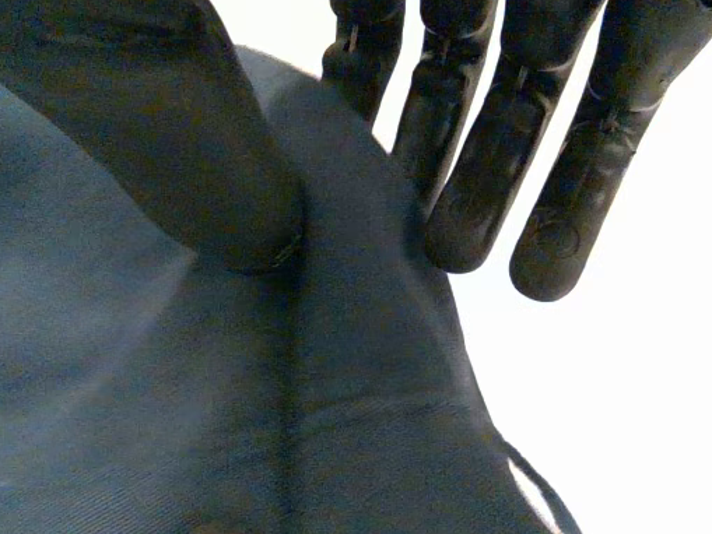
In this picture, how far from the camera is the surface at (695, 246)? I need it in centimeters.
Approximately 58.6 centimeters.

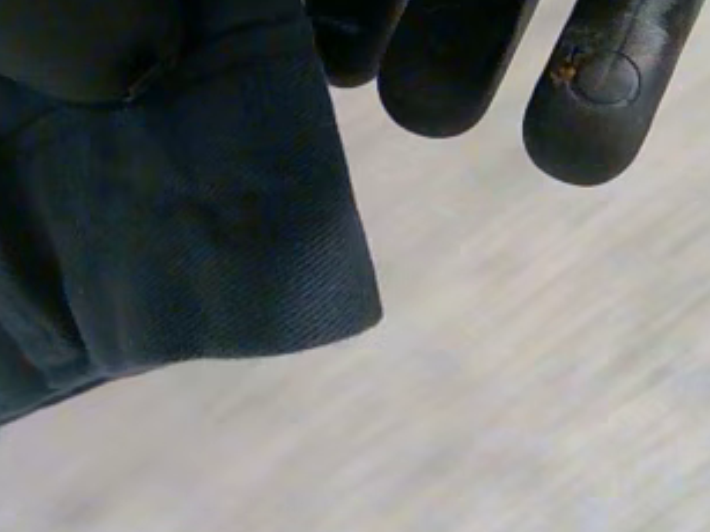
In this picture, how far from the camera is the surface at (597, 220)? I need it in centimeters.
Approximately 51.0 centimeters.

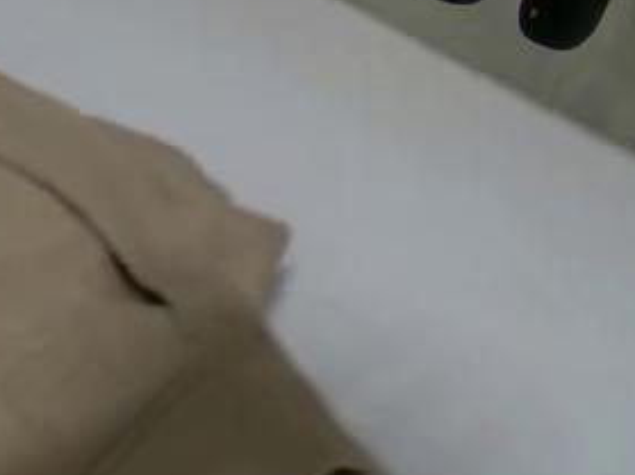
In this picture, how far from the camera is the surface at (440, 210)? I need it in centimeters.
Approximately 47.1 centimeters.

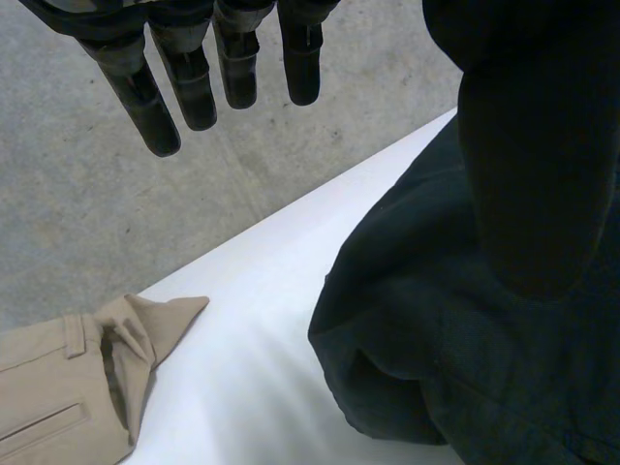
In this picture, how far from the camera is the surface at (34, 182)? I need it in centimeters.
Approximately 54.7 centimeters.

